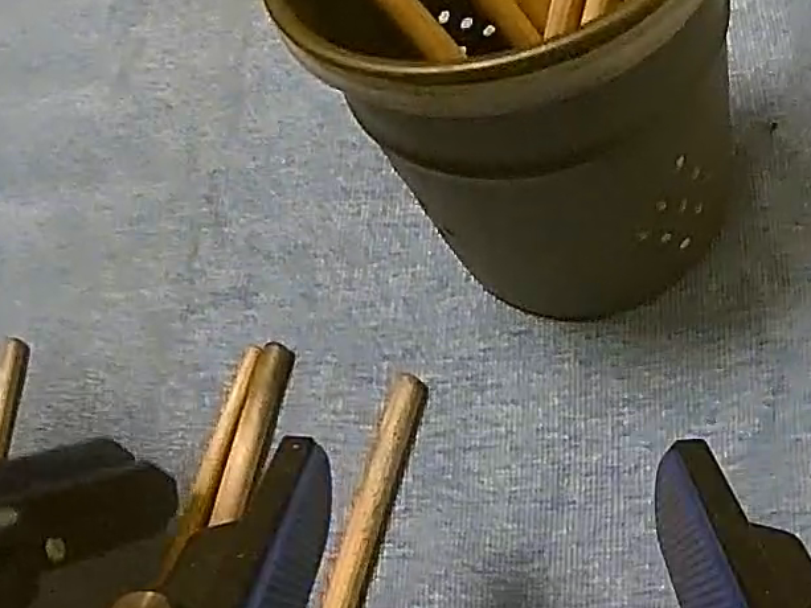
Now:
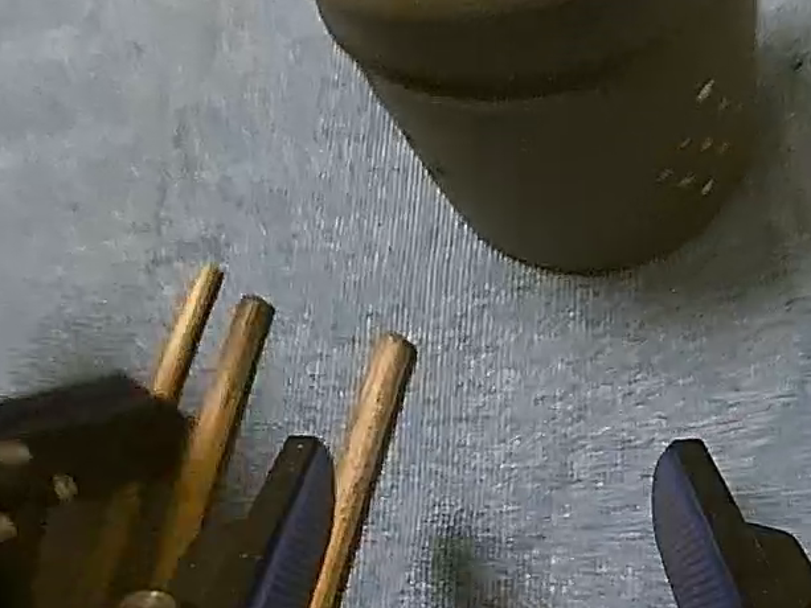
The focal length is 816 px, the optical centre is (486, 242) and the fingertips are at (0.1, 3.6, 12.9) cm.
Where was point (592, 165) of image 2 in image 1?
[580, 228]
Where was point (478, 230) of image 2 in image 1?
[483, 282]
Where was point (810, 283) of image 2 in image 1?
[779, 326]
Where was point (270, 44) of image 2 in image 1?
[293, 109]
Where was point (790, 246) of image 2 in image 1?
[762, 293]
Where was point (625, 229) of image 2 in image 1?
[612, 280]
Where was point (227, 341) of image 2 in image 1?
[251, 382]
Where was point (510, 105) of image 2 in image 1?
[510, 182]
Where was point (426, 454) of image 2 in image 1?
[437, 479]
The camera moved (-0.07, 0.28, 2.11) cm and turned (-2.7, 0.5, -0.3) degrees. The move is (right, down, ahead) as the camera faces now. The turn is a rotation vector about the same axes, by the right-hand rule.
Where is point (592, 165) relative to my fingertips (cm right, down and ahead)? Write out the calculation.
Match in image 1: (580, 228)
Lens distortion: small
With the camera's turn undone = (580, 228) rotated by (2.7, -0.5, 0.3) degrees = (573, 190)
Shift in y = 190 − 165 = 25 px
Pixels from centre = 190 − 242 = -52 px
Depth = (focal length × move down − pixels from centre × move ahead) ÷ shift = (816 × 0.28 − (-52) × 2.11) ÷ 25 = (228.48 − (-109.72)) ÷ 25 = 338.2 ÷ 25 = 13.5 cm
Right of the camera = (x − centre x) × depth ÷ focal length = (592 − 486) × 13.5 ÷ 816 = 1.8 cm
Down from the camera = (y − centre y) × depth ÷ focal length = (165 − 242) × 13.5 ÷ 816 = -1.3 cm
From the fingertips = (right, down, depth) − fingertips = (1.8, -1.3, 13.5) − (0.1, 3.6, 12.9) = (1.7, -4.9, 0.6) cm
If I closed now, would that point be between the fingertips? no
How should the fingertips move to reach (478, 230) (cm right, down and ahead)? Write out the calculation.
Match in image 1: (483, 282)
Lens distortion: too large to triangulate
Estimated depth ≈ 17.3 cm
Right of the camera = (x − centre x) × depth ÷ focal length = (478 − 486) × 17.3 ÷ 816 = -0.2 cm
Down from the camera = (y − centre y) × depth ÷ focal length = (230 − 242) × 17.3 ÷ 816 = -0.3 cm
From the fingertips = (right, down, depth) − fingertips = (-0.2, -0.3, 17.3) − (0.1, 3.6, 12.9) = (-0.3, -3.9, 4.4) cm
If I closed now, would that point be between the fingertips? no
